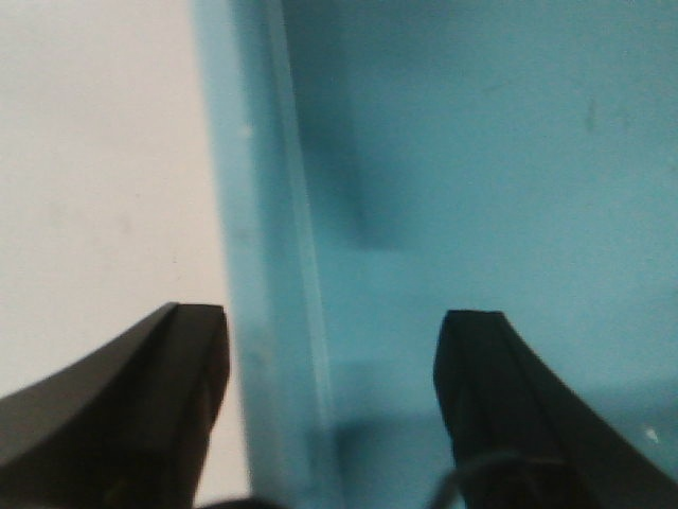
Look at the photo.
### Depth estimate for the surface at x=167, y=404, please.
Seen from the camera, the surface at x=167, y=404 lies at a depth of 81 millimetres.

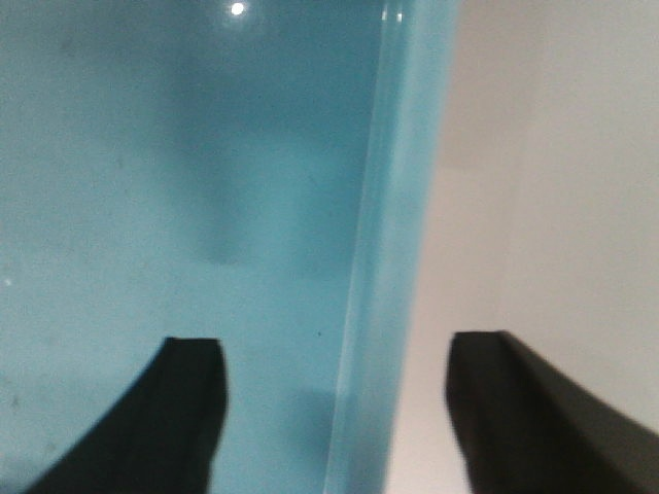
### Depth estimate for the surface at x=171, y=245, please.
Seen from the camera, the surface at x=171, y=245 lies at a depth of 180 millimetres.

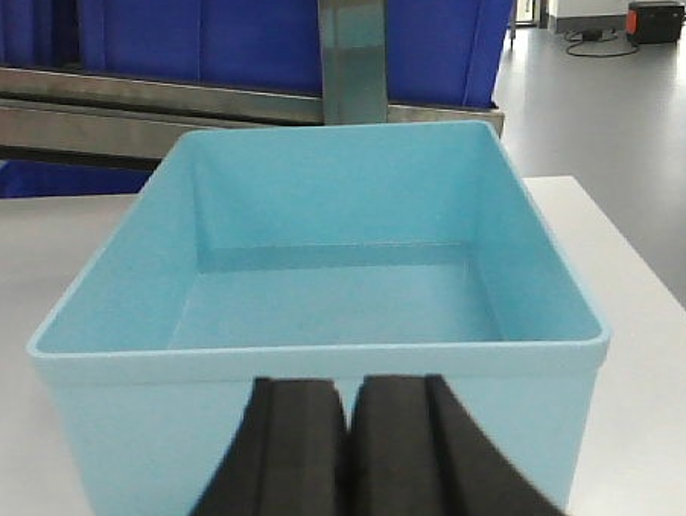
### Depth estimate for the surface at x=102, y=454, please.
Seen from the camera, the surface at x=102, y=454 lies at a depth of 338 millimetres.

